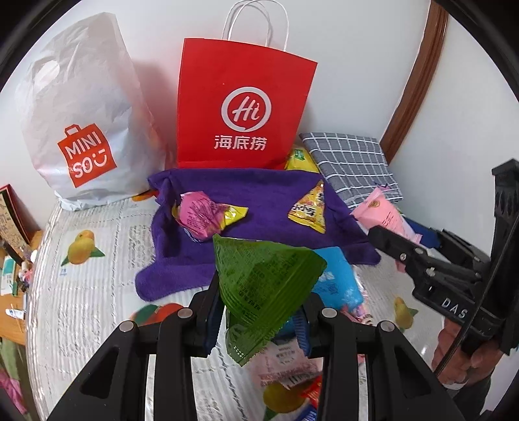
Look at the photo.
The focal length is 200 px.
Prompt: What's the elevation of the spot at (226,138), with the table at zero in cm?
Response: 9.4 cm

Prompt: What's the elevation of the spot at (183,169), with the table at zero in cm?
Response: 3.5 cm

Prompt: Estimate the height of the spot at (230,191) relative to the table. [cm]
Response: 0.0 cm

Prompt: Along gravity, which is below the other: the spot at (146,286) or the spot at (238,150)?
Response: the spot at (146,286)

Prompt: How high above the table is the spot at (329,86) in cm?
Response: 23.0 cm

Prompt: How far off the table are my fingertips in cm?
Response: 11.9 cm

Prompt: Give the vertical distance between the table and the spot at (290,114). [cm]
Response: 15.5 cm

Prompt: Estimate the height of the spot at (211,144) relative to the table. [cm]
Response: 8.2 cm

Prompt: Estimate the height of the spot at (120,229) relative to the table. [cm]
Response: 0.0 cm

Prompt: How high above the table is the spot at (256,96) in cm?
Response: 17.9 cm

